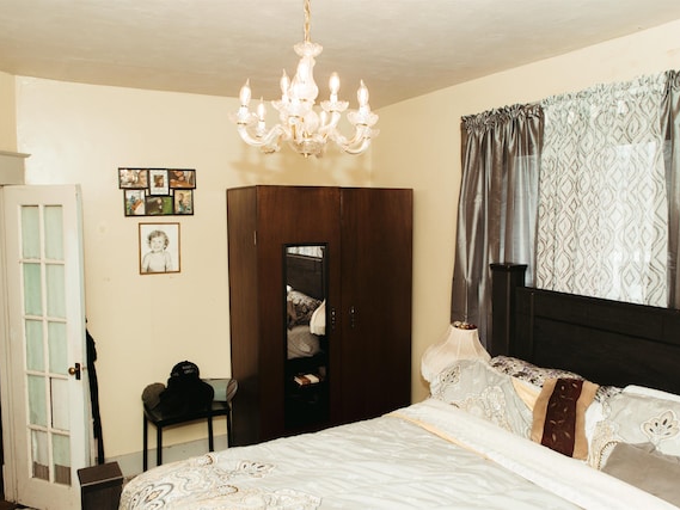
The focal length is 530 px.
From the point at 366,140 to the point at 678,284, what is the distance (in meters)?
1.57

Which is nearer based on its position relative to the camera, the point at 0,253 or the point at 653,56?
the point at 653,56

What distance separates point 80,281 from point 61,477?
4.15ft

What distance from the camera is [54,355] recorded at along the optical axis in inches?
130

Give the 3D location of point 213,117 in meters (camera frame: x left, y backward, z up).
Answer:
(0.95, -3.96, 1.03)

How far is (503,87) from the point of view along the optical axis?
10.7 ft

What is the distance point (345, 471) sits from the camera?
2.16 metres

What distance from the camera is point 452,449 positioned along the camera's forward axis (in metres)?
2.36

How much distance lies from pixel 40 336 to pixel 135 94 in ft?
5.70

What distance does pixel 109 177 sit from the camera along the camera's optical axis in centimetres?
367

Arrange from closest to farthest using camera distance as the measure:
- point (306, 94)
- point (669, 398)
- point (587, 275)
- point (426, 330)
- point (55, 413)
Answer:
1. point (306, 94)
2. point (669, 398)
3. point (587, 275)
4. point (55, 413)
5. point (426, 330)

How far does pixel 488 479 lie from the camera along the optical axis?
2082 millimetres

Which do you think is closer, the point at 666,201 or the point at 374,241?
the point at 666,201

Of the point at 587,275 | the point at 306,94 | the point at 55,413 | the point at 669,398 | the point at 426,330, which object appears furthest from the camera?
the point at 426,330

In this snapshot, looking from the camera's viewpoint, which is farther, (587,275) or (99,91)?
(99,91)

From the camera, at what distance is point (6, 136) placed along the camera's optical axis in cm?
331

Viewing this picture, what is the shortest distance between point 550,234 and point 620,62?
933 mm

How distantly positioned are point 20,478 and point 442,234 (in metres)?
3.25

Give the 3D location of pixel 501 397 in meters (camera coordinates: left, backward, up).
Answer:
(-0.79, -2.59, -0.70)

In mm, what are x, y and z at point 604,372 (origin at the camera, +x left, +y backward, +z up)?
(-1314, -2628, -583)

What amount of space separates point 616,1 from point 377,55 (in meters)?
1.17

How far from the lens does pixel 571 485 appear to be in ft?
6.43

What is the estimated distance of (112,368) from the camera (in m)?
3.75
